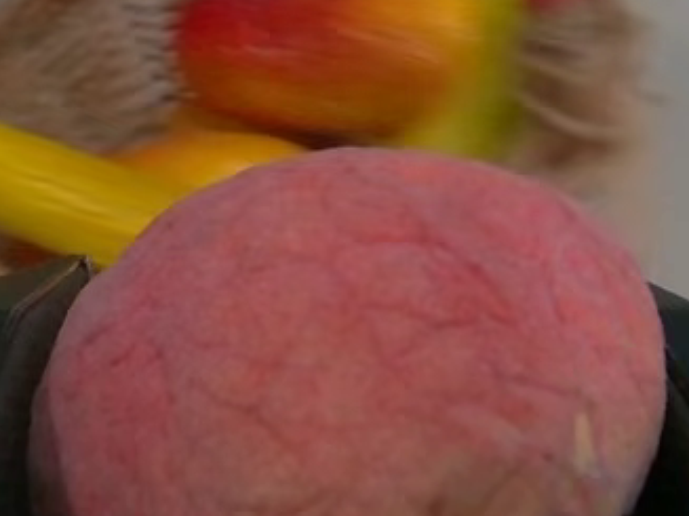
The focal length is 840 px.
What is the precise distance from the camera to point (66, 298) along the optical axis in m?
0.082

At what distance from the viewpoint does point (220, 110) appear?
0.279 meters

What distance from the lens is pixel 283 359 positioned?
2.46 inches

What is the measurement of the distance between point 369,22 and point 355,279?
196 mm

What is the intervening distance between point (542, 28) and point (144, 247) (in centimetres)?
14.1

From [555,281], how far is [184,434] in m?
0.032

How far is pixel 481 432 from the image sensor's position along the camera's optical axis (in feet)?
0.202

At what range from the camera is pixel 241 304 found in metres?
0.065

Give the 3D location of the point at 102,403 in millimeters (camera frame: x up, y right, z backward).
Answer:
(-11, -19, -65)

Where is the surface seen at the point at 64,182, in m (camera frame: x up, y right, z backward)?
(0.021, -0.076, -0.218)

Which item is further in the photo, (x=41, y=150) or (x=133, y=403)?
(x=41, y=150)

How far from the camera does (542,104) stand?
0.658 feet

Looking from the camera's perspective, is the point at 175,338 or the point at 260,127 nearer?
the point at 175,338

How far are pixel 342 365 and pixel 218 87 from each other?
222mm

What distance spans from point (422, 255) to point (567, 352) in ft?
0.043

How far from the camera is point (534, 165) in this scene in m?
0.201

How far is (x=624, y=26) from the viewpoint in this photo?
19.4 centimetres

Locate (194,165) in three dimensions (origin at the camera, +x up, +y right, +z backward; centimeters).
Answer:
(2.9, -4.7, -25.4)

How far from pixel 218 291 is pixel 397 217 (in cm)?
1.6

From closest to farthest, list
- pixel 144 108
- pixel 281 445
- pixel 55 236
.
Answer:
pixel 281 445 < pixel 55 236 < pixel 144 108

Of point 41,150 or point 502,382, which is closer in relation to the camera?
point 502,382

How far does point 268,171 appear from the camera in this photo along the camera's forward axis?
0.257 ft

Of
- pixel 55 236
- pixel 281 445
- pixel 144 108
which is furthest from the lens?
pixel 144 108
